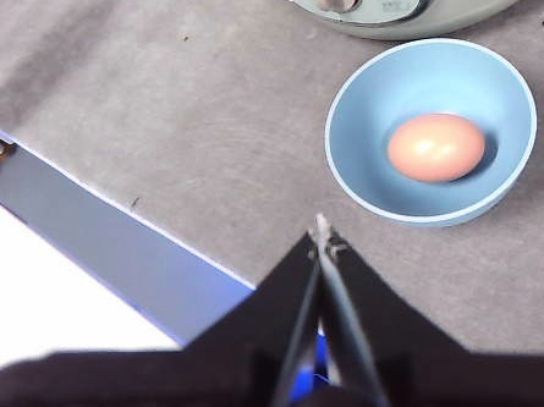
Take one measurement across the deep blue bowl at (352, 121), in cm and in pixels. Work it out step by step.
Real size ≈ 12.0 cm
Edges: (338, 93), (524, 168)
Size in the image = √((524 - 338)² + (168 - 93)²) = 201 px
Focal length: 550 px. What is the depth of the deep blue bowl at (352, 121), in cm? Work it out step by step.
Distance = focal length × real size / size in the image = 550 × 12.0 / 201 = 32.8 cm
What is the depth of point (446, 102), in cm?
36.7
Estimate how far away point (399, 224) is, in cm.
35.3
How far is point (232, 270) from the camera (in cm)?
37.3
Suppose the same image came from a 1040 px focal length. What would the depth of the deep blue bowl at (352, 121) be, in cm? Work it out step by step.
Distance = focal length × real size / size in the image = 1040 × 12.0 / 201 = 62.1 cm
